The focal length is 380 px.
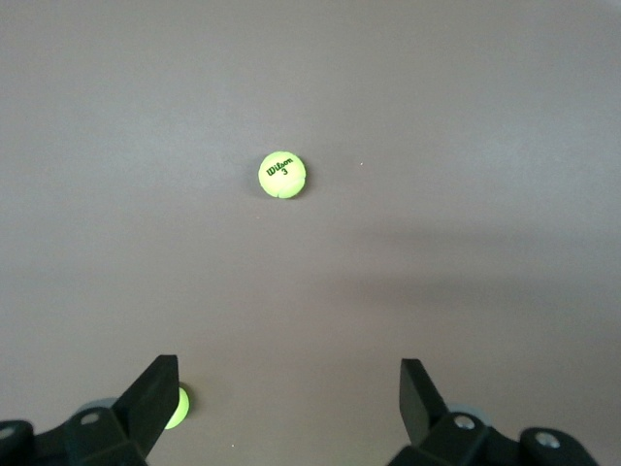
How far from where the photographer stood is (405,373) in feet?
0.49

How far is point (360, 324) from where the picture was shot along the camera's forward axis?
624 millimetres

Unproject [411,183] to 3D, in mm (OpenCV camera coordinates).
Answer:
(155, -85, 592)

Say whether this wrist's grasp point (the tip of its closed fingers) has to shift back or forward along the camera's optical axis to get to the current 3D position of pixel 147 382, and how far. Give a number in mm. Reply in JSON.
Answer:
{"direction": "back", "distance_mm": 35}

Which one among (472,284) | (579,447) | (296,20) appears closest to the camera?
(579,447)

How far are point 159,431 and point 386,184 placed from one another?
20.19 inches

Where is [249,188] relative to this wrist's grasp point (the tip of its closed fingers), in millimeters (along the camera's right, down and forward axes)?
(-91, -139, 433)

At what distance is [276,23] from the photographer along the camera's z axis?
0.56m

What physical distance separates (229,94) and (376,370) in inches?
19.97

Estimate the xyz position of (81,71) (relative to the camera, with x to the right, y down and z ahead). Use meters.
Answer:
(-0.360, -0.257, 0.577)

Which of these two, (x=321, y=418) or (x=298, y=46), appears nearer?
(x=298, y=46)

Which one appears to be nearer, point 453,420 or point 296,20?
point 453,420

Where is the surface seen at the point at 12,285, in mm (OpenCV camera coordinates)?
(-505, 82, 625)

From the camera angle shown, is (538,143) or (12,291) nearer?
(538,143)

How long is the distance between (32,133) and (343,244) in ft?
1.72

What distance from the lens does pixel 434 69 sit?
569 mm

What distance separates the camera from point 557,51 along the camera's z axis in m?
0.56

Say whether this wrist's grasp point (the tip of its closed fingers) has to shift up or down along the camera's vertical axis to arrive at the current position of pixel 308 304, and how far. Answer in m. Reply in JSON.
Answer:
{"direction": "down", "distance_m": 0.048}

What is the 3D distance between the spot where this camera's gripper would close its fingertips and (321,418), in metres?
0.55

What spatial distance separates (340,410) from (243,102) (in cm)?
53.3

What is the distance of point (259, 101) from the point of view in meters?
0.58

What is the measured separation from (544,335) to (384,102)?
0.46 metres

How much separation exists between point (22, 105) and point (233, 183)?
1.151 ft

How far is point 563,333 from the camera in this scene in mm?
621

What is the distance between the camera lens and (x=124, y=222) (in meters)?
0.61

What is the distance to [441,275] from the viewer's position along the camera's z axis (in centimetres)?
61.1

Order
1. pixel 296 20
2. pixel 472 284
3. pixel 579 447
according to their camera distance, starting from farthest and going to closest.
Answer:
pixel 472 284 → pixel 296 20 → pixel 579 447
